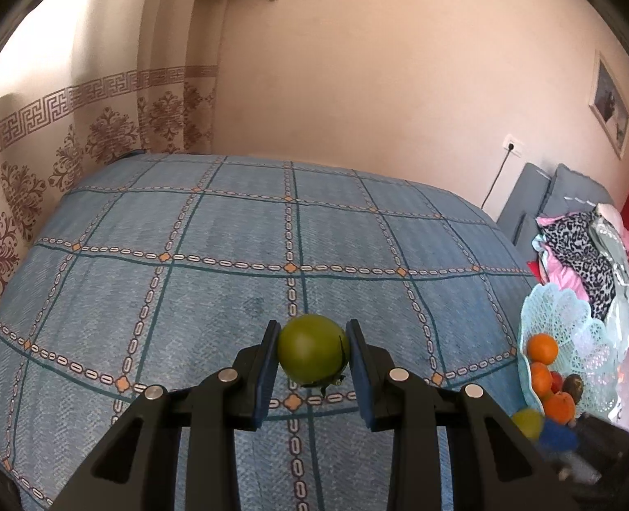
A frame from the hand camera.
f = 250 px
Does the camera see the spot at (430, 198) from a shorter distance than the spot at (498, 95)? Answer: Yes
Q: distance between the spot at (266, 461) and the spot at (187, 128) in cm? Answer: Approximately 109.5 centimeters
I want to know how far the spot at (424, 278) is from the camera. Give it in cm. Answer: Approximately 27.7 centimeters
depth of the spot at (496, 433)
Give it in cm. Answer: Approximately 4.5 centimeters
